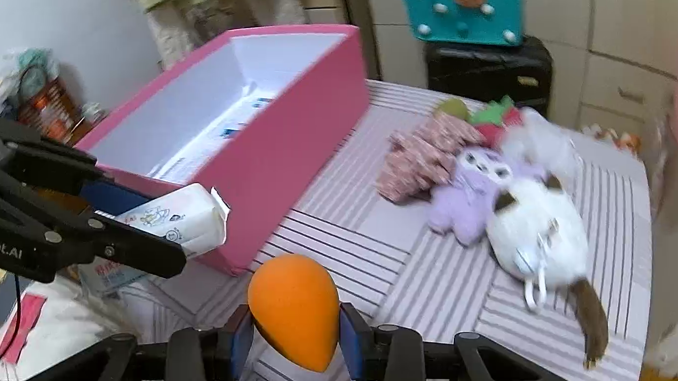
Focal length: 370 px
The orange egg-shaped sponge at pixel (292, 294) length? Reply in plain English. 5.1 cm.
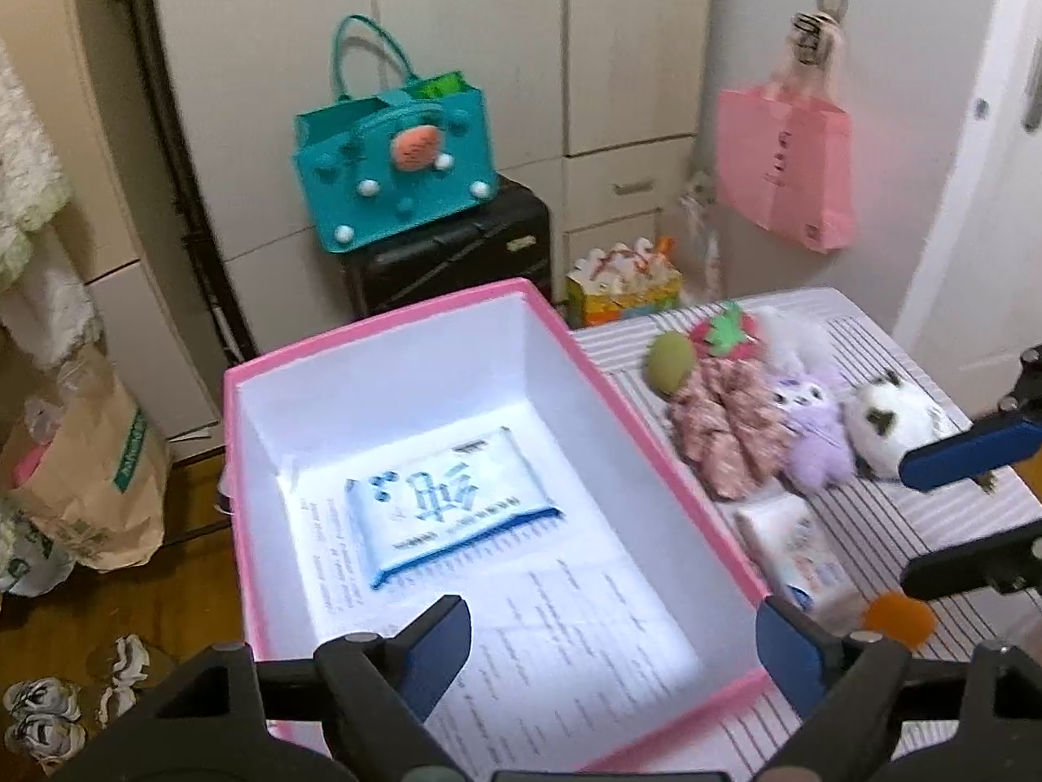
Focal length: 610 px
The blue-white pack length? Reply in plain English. 12.1 cm.
